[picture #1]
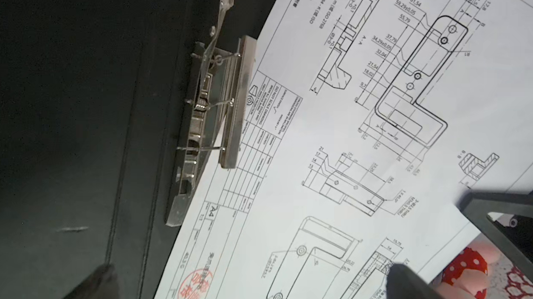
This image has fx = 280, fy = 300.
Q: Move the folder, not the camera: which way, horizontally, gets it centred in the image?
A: right
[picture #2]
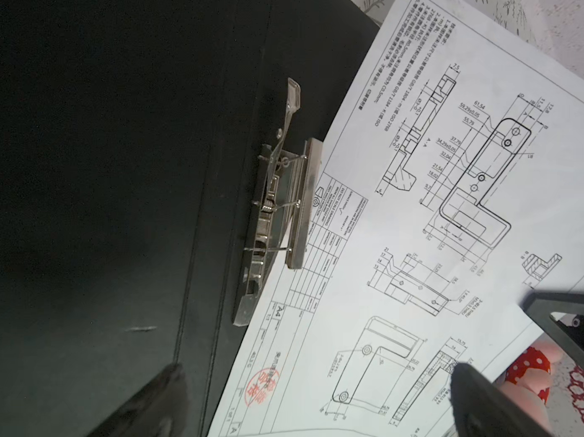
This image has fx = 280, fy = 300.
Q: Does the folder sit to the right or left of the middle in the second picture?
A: left
